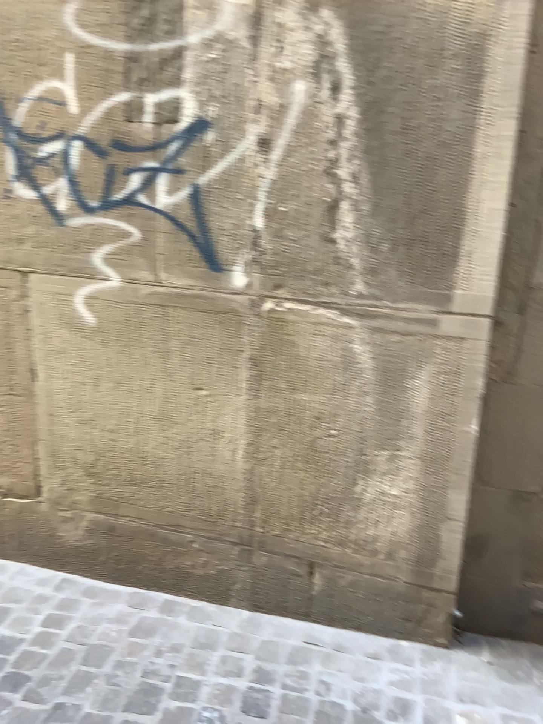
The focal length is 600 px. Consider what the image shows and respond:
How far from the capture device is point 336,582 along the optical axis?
2062 millimetres

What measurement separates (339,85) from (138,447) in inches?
53.3

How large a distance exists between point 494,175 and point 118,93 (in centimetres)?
113

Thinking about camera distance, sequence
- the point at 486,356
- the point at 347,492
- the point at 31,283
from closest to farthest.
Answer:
1. the point at 486,356
2. the point at 347,492
3. the point at 31,283

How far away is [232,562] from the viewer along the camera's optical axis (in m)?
2.17

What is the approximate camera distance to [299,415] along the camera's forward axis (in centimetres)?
194

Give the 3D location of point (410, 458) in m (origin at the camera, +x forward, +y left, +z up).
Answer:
(1.87, -0.43, -0.31)

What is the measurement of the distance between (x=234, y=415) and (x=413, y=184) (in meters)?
0.91

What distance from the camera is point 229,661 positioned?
76.7 inches

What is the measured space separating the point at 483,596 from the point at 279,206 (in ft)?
4.76

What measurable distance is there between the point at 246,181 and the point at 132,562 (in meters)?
1.47

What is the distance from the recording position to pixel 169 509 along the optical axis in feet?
7.19

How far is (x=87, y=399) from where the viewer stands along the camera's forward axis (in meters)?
2.17

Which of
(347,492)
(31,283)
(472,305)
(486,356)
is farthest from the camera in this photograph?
(31,283)

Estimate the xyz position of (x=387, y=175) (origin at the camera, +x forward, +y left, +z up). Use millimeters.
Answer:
(1674, -319, 513)

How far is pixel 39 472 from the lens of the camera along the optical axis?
2334 millimetres

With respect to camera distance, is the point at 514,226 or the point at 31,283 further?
the point at 31,283

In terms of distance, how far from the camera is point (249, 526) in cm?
211

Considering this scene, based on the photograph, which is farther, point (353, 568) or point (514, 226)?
point (353, 568)

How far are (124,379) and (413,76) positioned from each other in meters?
1.31

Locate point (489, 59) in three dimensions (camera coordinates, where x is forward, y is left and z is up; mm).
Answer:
(1524, -548, 760)

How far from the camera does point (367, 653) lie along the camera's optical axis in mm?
1979

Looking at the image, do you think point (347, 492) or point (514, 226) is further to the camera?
point (347, 492)
